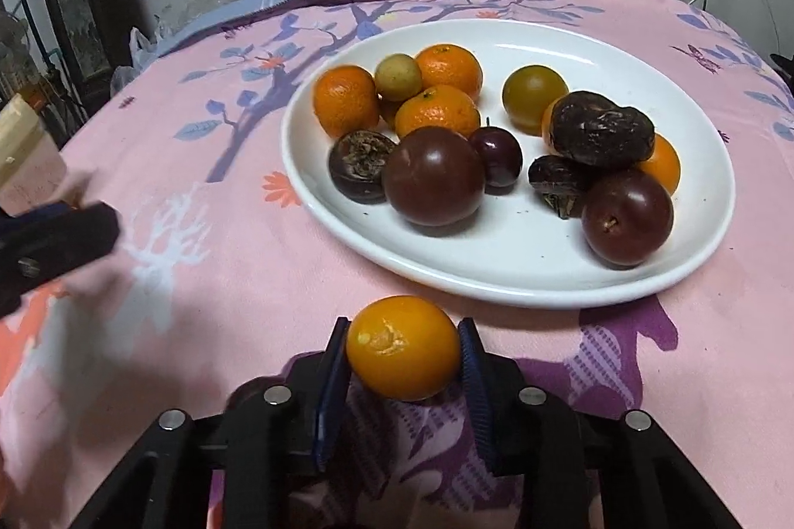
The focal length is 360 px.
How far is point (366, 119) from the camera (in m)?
0.18
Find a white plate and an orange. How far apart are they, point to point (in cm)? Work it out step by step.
White plate: pixel (516, 254), depth ≈ 14.7 cm
Orange: pixel (402, 341), depth ≈ 9.8 cm
Gap across the image ≈ 5.2 cm
Depth gap = 14.7 − 9.8 = 4.9 cm
Distance = √(gap across the image² + depth gap²) = √(5.2² + 4.9²) = 7.1 cm
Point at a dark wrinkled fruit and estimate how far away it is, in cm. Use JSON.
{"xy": [594, 133], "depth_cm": 11.5}
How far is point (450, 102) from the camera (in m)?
0.17
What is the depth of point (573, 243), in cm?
14.6
